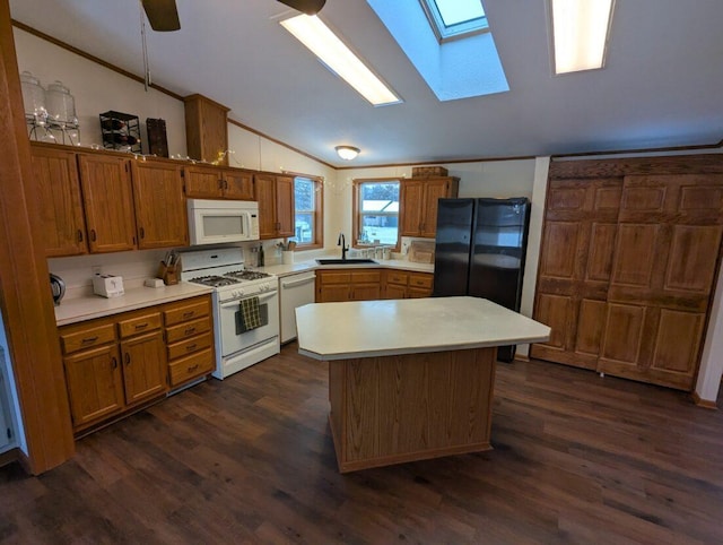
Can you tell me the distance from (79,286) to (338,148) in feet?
9.58

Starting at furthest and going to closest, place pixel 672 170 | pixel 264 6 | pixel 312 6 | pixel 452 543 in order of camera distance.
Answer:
pixel 672 170 → pixel 264 6 → pixel 452 543 → pixel 312 6

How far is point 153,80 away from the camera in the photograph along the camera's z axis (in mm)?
2914

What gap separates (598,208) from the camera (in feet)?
10.7

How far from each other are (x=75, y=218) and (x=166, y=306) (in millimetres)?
886

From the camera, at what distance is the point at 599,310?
338cm

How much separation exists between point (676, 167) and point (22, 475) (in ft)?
17.9

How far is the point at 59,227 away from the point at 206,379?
1.73 metres

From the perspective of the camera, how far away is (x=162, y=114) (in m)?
3.09

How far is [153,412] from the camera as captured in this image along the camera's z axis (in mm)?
2652

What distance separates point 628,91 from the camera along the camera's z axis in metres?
2.31

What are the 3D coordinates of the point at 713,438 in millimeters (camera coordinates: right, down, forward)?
(2696, 1268, 2479)

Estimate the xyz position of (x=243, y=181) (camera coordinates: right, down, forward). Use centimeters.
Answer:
(-128, -99, 352)

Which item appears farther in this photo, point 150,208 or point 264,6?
point 150,208

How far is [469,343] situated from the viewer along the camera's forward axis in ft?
6.12

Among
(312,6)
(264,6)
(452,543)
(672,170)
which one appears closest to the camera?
(312,6)

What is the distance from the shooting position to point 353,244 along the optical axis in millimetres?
5387

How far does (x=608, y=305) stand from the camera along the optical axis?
332 cm

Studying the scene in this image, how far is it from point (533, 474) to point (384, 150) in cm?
372

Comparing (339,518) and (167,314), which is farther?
(167,314)

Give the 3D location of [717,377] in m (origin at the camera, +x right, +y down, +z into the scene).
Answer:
(3.12, 0.91, 2.83)

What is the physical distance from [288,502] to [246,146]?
3.60 meters

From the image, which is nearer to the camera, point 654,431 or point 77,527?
point 77,527
